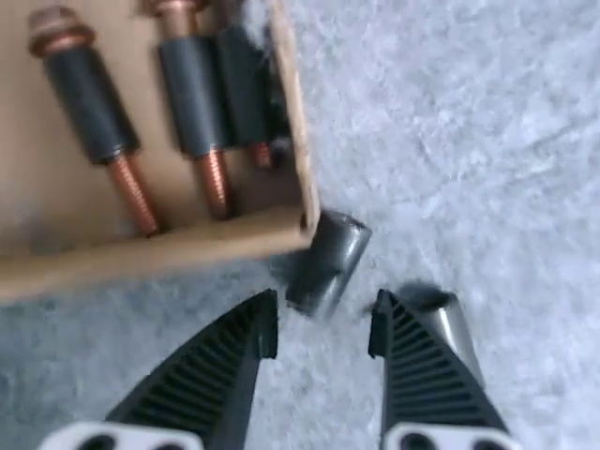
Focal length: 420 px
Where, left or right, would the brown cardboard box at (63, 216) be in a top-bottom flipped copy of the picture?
left
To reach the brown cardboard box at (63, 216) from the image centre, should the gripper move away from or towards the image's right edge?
away from
